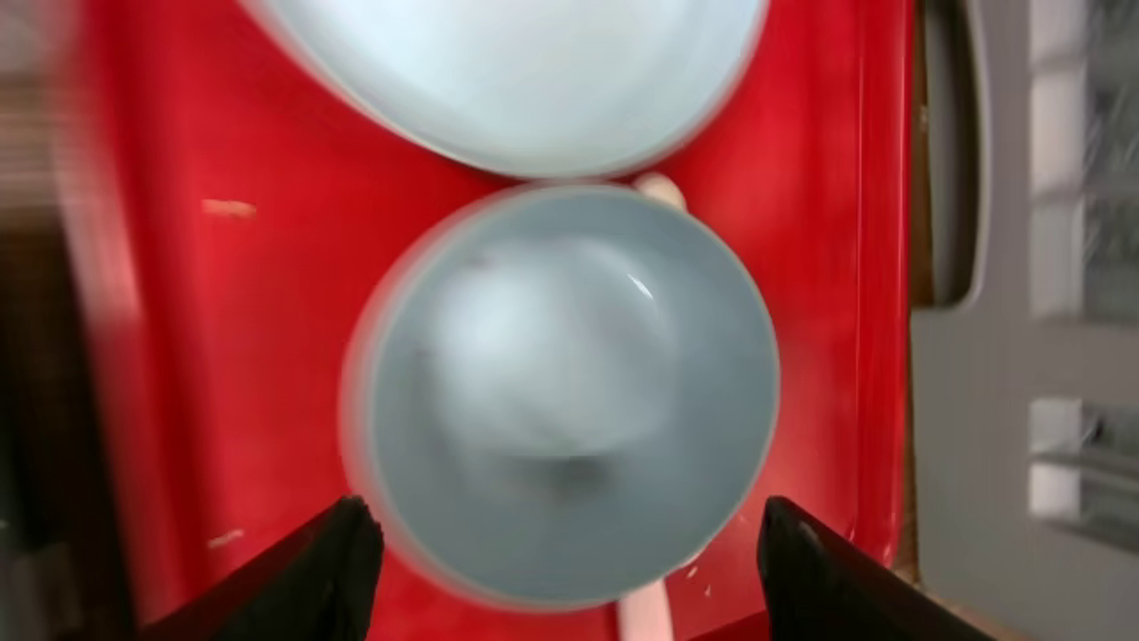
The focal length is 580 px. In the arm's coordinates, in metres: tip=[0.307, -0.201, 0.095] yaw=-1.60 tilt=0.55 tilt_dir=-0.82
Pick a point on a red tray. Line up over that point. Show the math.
Red tray: pixel (226, 285)
Going straight down, the gripper lands at: (447, 408)
Offset right in the image: about -0.060 m
Offset up in the image: about 0.038 m
Image right, in the arm's axes = (cos(yaw), sin(yaw)) = (cos(-1.60), sin(-1.60)) = (-0.029, -1.000)
Image up, in the arm's axes = (-sin(yaw), cos(yaw)) = (1.000, -0.029)
Move = offset right * image right + offset up * image up = -0.060 * (-0.029, -1.000) + 0.038 * (1.000, -0.029) = (0.040, 0.059) m
New position = tip + move = (0.307, -0.201) + (0.040, 0.059) = (0.347, -0.142) m
Distance to move = sqrt(0.040^2 + 0.059^2) = 0.071 m
Already lined up (within 0.02 m)? 0.071 >= 0.02, so no
